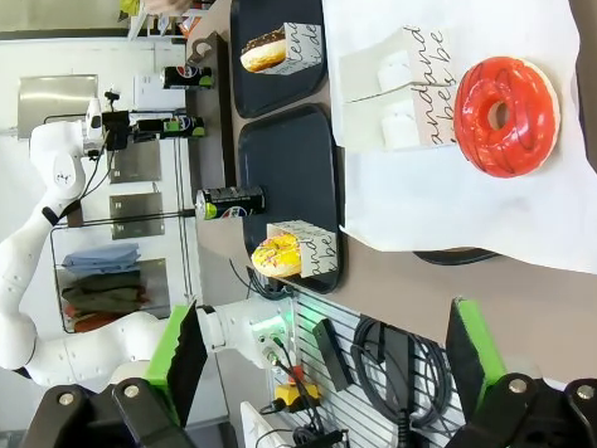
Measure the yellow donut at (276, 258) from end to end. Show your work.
Physical size: about 5.3 cm
Edge pixels: (272, 238), (280, 277)
Size in pixels = sqrt((280 - 272)^2 + (277 - 238)^2) = 40 px
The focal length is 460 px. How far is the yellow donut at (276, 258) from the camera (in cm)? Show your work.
Depth = focal length * physical size / size in pixels = 460 * 5.3 / 40 = 61.0 cm
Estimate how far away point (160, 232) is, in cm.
352.9
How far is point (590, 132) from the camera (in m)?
0.268
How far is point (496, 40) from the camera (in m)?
0.318
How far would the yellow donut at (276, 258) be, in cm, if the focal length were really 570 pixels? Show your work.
Depth = focal length * physical size / size in pixels = 570 * 5.3 / 40 = 75.5 cm
